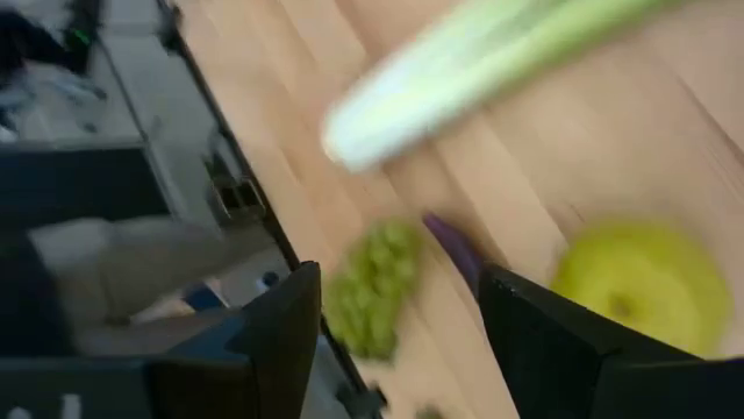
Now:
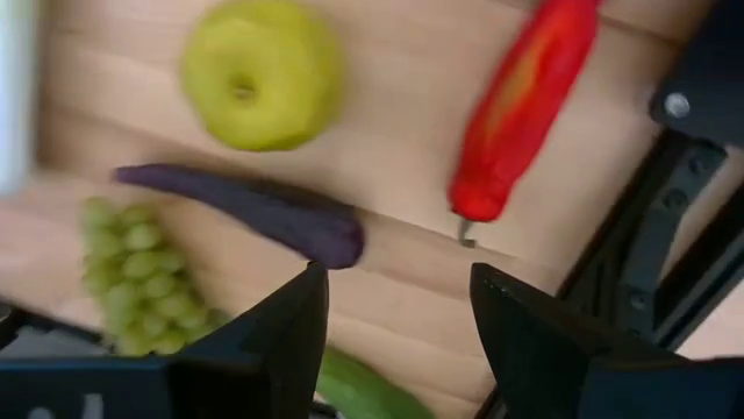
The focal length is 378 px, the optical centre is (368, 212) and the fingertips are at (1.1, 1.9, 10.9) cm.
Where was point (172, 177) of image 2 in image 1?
[460, 248]
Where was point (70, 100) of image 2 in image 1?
[446, 151]
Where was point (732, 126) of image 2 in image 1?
out of view
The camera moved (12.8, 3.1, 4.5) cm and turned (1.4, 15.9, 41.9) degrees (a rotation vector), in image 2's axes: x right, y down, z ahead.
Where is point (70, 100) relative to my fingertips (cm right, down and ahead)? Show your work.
Same point in image 1: (446, 151)
Lens distortion: small
Corrected for the turn = (446, 151) rotated by (-1.4, -15.9, -41.9) degrees = (292, 160)
Shift in x = 292 − 70 = 222 px
Pixels from centre = 292 − 368 = -76 px
Depth = (focal length × move right − pixels from centre × move ahead) / shift = (378 × 12.8 − (-76) × 4.5) / 222 = (4838.4 − (-342)) / 222 = 5180.4 / 222 = 23.3 cm
Right of the camera ≈ -18.6 cm
Down from the camera ≈ -7.0 cm
From the fingertips = (right, down, depth) − fingertips = (-18.6, -7.0, 23.3) − (1.1, 1.9, 10.9) = (-19.7, -8.9, 12.4) cm
Between the fingers? no
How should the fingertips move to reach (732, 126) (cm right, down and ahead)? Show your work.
Same point in image 1: out of view, so can't triangulate
Estimated depth ≈ 17.0 cm
Right of the camera ≈ 16.6 cm
Down from the camera ≈ -3.9 cm
From the fingertips = (right, down, depth) − fingertips = (16.6, -3.9, 17.0) − (1.1, 1.9, 10.9) = (15.5, -5.8, 6.1) cm
Between the fingers? no
